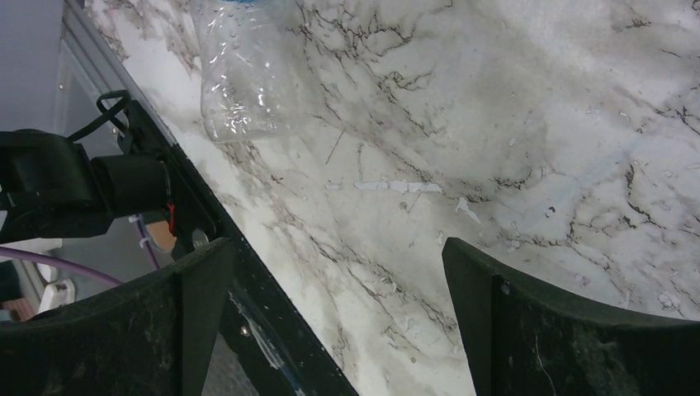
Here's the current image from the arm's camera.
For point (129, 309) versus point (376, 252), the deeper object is point (376, 252).
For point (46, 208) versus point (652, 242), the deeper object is point (46, 208).
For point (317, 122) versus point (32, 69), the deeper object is point (32, 69).
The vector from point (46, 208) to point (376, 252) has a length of 26.0 cm.
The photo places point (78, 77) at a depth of 48.1 cm.
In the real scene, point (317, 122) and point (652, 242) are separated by 20.2 cm, point to point.
